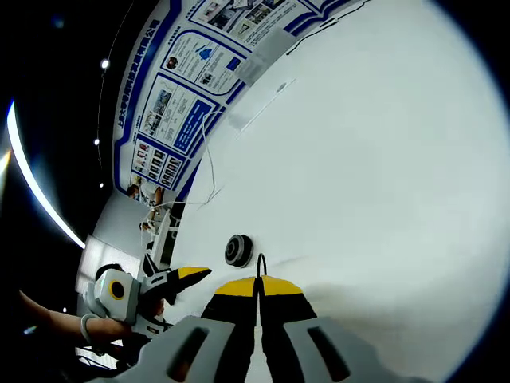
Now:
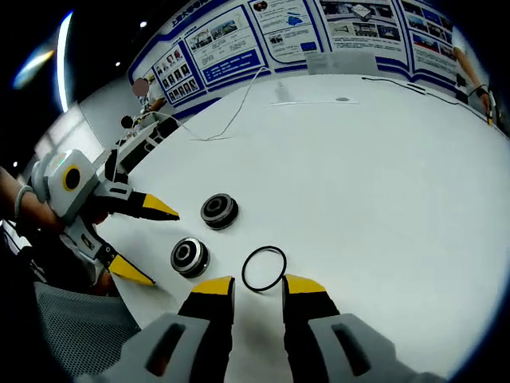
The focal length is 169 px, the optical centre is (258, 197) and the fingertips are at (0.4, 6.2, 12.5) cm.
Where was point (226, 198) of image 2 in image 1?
[236, 237]
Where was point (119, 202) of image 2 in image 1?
[162, 287]
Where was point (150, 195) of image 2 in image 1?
[182, 267]
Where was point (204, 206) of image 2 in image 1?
[225, 254]
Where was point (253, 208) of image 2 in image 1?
[263, 233]
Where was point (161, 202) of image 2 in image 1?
[192, 267]
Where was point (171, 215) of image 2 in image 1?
[204, 271]
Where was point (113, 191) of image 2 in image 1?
[154, 282]
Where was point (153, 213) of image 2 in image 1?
[190, 279]
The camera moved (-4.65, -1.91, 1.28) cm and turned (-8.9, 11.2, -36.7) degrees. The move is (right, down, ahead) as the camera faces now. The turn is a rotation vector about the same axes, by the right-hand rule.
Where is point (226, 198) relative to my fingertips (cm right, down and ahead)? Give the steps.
Match in image 1: (236, 237)
Lens distortion: small
Without the rotation = (236, 237) rotated by (8.9, -11.2, 36.7) degrees = (191, 181)
Shift in x = 191 − 226 = -35 px
Pixels from centre = 191 − 258 = -67 px
Depth = (focal length × move right − pixels from centre × move ahead) ÷ shift = (169 × (-4.65) − (-67) × 1.28) ÷ (-35) = (-785.85 − (-85.76)) ÷ (-35) = -700.09 ÷ (-35) = 20.0 cm
Right of the camera = (x − centre x) × depth ÷ focal length = (226 − 258) × 20.0 ÷ 169 = -3.8 cm
Down from the camera = (y − centre y) × depth ÷ focal length = (198 − 197) × 20.0 ÷ 169 = 0.1 cm
Offset = (right, down, depth) − fingertips = (-3.8, 0.1, 20.0) − (0.4, 6.2, 12.5) = (-4.2, -6.1, 7.5) cm
Would closing now pinch that exact spot? no
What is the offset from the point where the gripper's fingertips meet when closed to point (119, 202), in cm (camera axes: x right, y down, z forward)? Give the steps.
Match in image 1: (162, 287)
Lens distortion: too large to triangulate
Depth by eye ≈ 15.1 cm
Right of the camera ≈ -16.6 cm
Down from the camera ≈ 0.6 cm
Offset = (right, down, depth) − fingertips = (-16.6, 0.6, 15.1) − (0.4, 6.2, 12.5) = (-17.0, -5.6, 2.6) cm
Would closing now pinch that exact spot? no
